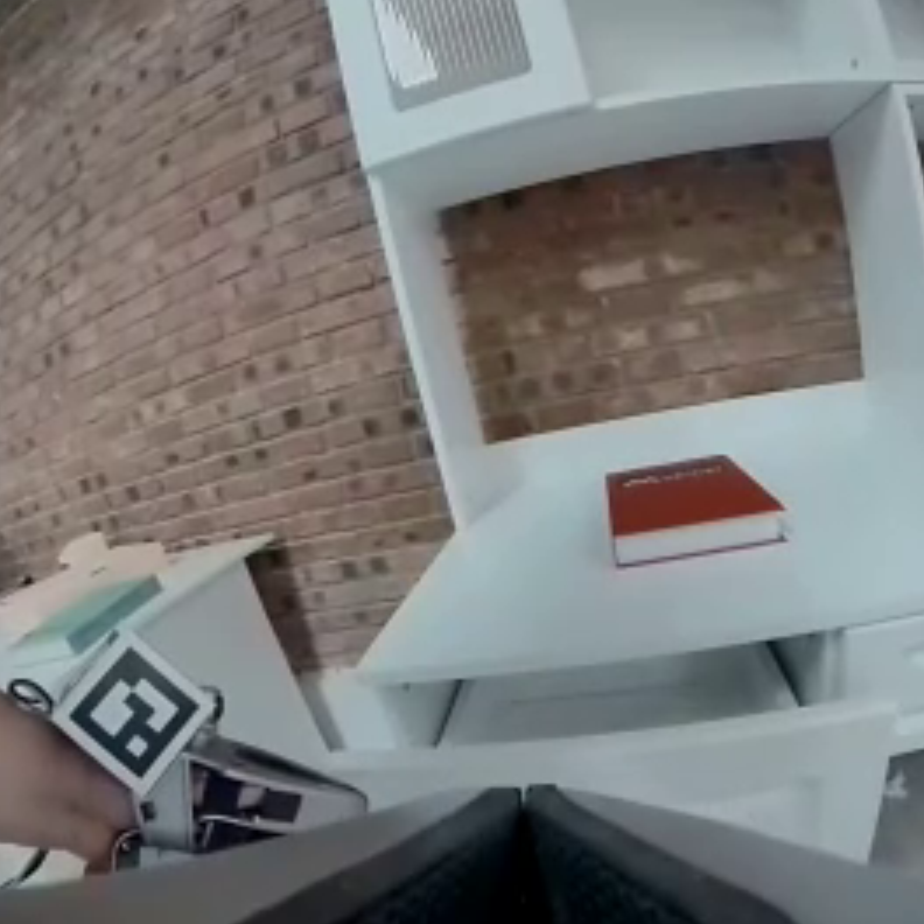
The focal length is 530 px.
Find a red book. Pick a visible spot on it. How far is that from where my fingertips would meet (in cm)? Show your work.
Where the fingertips would meet: pixel (491, 790), depth ≈ 10.7 cm
Red book: pixel (701, 505), depth ≈ 54.7 cm
Forward = object depth - fingertip depth = 54.7 - 10.7 = 44.0 cm
Right of the fingertips ≈ 19.6 cm
Down from the fingertips ≈ -9.1 cm
Distance = √(forward² + right² + down²) = √(44.0² + 19.6² + (-9.1)²) = 49.0 cm
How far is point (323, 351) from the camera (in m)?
1.006
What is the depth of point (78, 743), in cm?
22.1
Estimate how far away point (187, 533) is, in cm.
120.0
